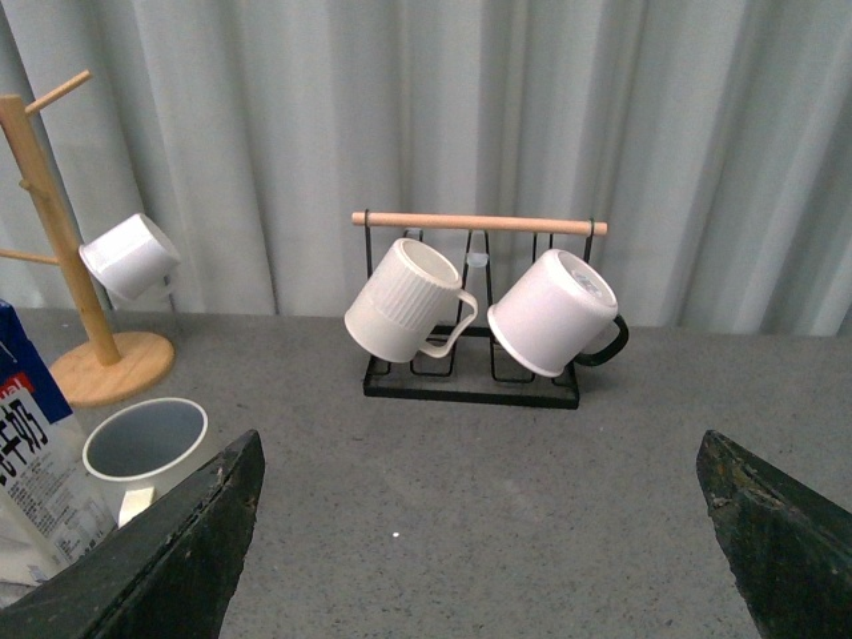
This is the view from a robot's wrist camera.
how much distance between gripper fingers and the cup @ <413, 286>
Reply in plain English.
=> The gap is 0.378 meters.
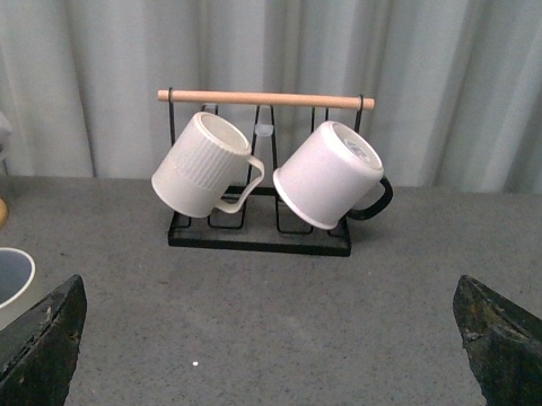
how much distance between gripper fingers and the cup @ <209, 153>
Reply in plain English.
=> The gap is 0.378 meters.
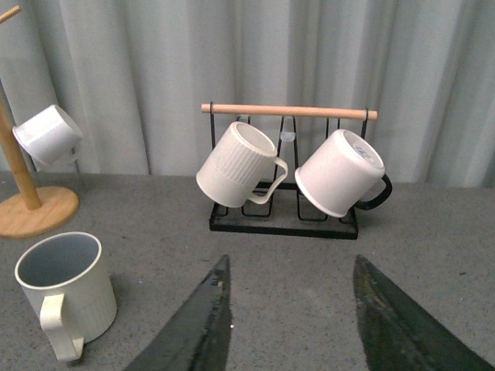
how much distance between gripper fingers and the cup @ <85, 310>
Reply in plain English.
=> The gap is 0.339 meters.
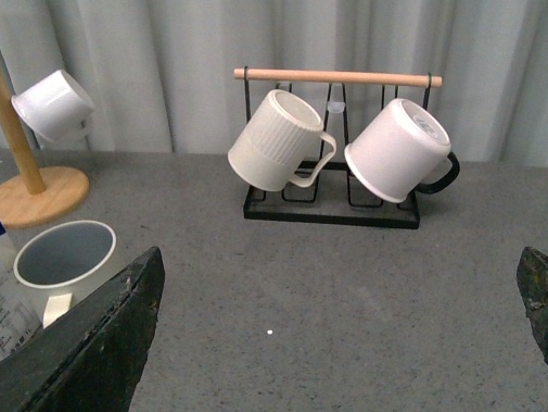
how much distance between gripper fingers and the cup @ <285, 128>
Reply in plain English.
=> The gap is 0.377 meters.
